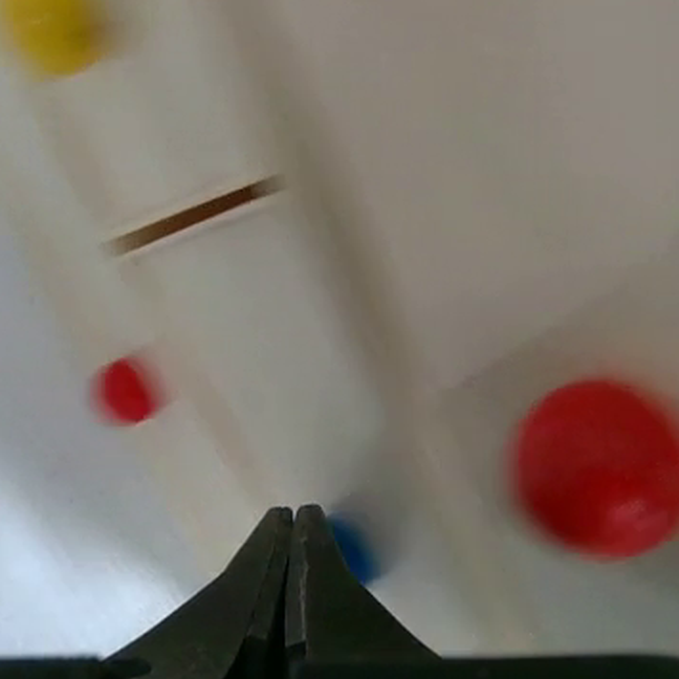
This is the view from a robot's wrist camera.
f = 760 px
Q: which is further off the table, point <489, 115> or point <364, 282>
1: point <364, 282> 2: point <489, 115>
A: 2: point <489, 115>
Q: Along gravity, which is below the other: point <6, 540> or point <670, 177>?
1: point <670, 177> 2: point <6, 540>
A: 2: point <6, 540>
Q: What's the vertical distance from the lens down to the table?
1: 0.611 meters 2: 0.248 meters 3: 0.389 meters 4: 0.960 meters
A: 2: 0.248 meters
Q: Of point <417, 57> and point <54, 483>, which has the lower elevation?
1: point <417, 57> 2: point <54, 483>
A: 2: point <54, 483>
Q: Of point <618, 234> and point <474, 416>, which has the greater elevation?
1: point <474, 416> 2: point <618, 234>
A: 2: point <618, 234>
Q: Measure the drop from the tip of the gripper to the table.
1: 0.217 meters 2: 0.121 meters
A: 2: 0.121 meters
